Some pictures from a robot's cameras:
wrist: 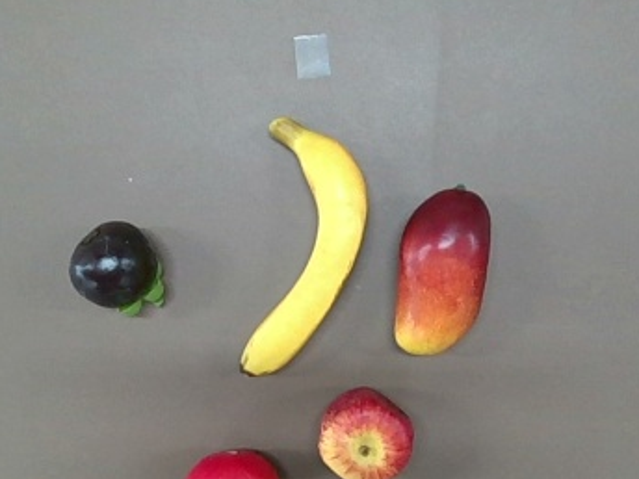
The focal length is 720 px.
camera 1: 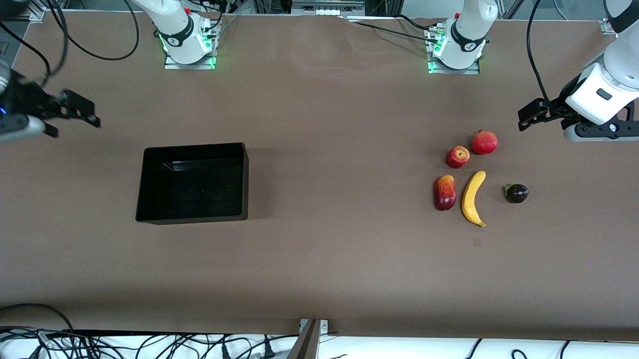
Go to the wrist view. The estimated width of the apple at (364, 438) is seven centimetres.
